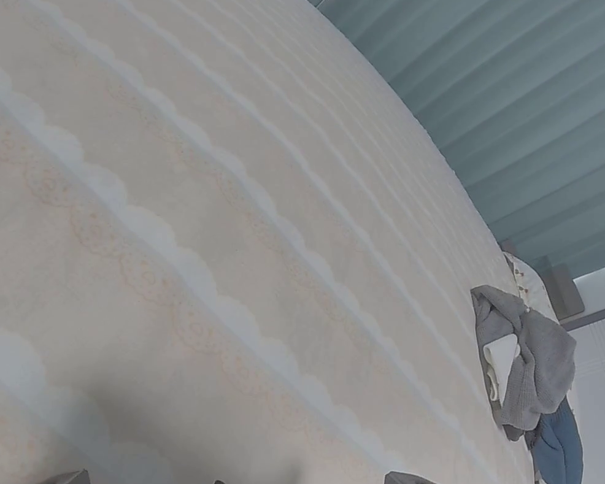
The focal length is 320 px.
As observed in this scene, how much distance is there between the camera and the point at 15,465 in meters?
0.052

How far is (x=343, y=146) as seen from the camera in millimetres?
356

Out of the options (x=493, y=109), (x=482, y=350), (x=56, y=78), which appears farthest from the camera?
(x=493, y=109)

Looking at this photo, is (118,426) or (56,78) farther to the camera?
(56,78)

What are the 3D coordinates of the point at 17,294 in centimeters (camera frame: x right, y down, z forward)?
(-9.3, 1.2, 7.9)

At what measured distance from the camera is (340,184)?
0.967 ft

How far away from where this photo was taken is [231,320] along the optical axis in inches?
5.40

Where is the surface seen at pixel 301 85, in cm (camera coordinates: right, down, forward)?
(0.4, -18.2, 37.2)

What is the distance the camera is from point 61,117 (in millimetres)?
126

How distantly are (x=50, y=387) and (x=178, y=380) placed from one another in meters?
0.047

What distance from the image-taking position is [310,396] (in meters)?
0.149

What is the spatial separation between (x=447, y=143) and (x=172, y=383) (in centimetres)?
153.9

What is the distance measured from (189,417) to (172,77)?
0.696ft

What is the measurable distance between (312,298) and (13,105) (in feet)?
0.610

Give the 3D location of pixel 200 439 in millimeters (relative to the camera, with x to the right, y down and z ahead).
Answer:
(-36, 72, 98)

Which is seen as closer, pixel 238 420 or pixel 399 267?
pixel 238 420

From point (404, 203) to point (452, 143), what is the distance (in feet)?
3.818

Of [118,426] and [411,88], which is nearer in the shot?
[118,426]

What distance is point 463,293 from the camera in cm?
45.4

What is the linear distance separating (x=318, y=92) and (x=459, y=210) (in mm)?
552

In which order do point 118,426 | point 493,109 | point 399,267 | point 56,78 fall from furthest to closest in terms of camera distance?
point 493,109, point 399,267, point 56,78, point 118,426

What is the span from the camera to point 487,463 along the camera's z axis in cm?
29.4

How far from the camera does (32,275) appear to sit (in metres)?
0.085
